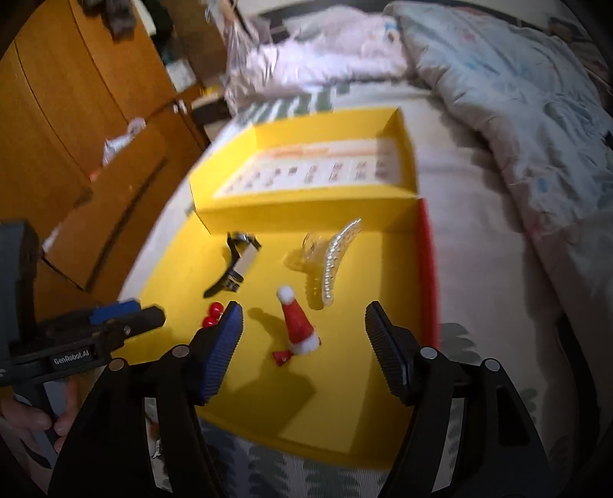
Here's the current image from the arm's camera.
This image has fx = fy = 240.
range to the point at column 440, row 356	2.7 inches.
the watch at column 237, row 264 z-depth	11.0 inches.
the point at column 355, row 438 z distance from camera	5.6 inches.
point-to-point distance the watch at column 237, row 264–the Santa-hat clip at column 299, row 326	4.9 inches.
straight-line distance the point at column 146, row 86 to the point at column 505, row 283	64.2 inches.
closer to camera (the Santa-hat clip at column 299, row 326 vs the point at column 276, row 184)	The Santa-hat clip at column 299, row 326.
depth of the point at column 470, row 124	13.0 inches.
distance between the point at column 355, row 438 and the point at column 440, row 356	5.4 inches.
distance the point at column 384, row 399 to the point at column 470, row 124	18.8 inches.
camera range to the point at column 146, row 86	35.5 inches.
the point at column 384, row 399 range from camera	6.3 inches.
